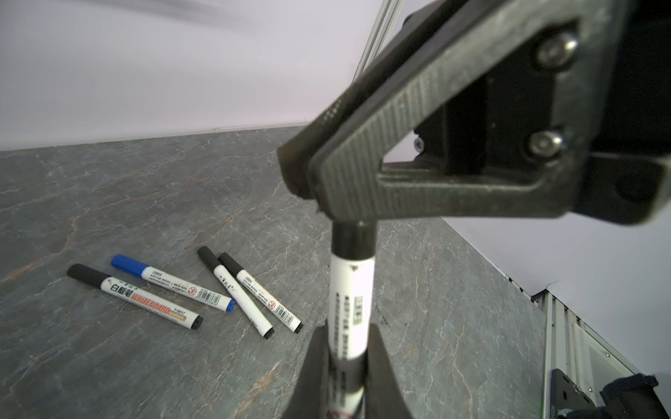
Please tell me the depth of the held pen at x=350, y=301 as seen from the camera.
The held pen at x=350, y=301 sits about 6.6 cm away.
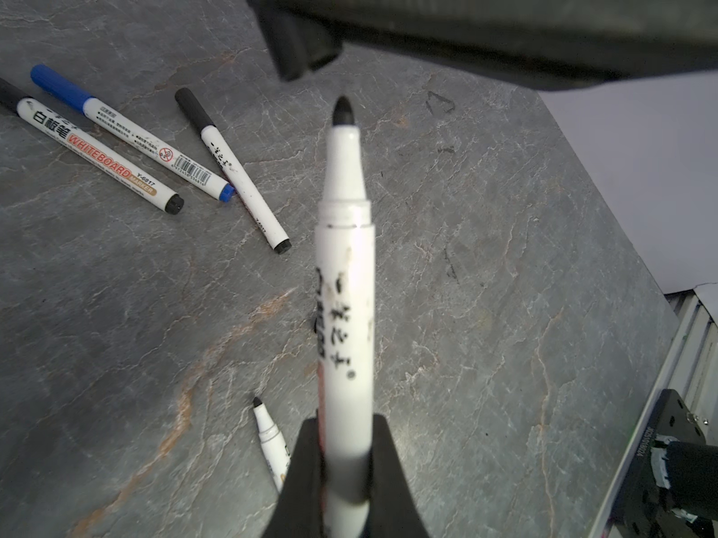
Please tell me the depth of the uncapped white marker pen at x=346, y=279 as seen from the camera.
The uncapped white marker pen at x=346, y=279 sits about 6.1 cm away.
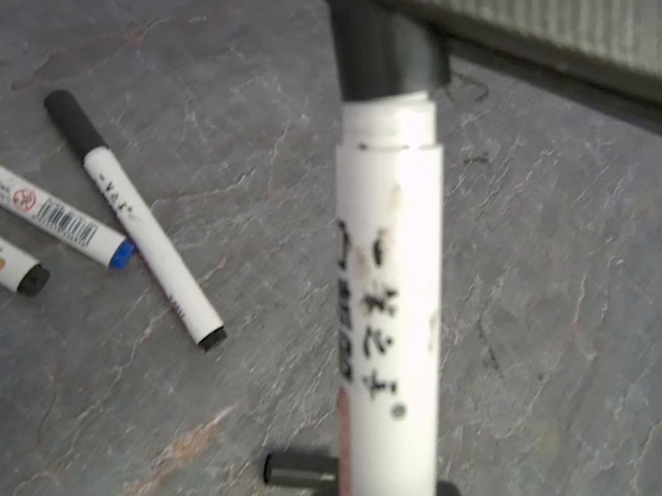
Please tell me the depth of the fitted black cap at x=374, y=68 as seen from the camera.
The fitted black cap at x=374, y=68 sits about 5.9 cm away.
